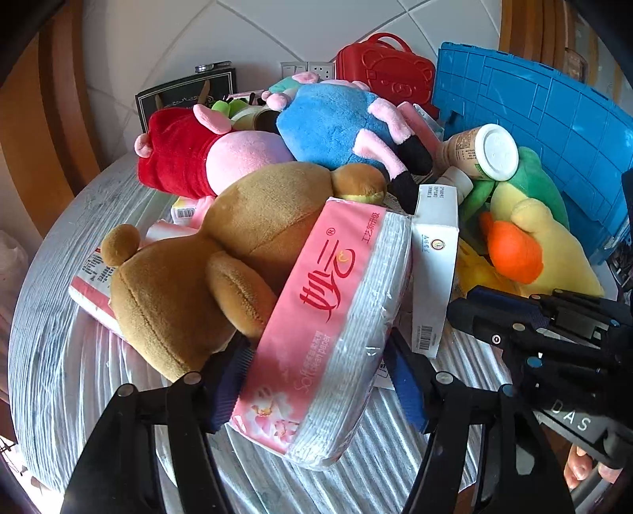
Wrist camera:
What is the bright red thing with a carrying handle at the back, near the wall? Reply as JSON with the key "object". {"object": "small red case"}
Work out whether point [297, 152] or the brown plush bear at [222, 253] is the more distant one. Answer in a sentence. That's point [297, 152].
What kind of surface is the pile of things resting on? A rounded, grey, streaky-patterned tabletop
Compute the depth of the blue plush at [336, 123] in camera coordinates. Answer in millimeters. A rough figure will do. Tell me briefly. Approximately 149 millimeters.
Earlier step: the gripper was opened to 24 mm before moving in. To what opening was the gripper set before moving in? 24 mm
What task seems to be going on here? The gripper seems to be picking up a pack of tissues from a cluttered table.
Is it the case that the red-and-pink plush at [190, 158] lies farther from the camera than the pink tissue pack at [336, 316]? Yep.
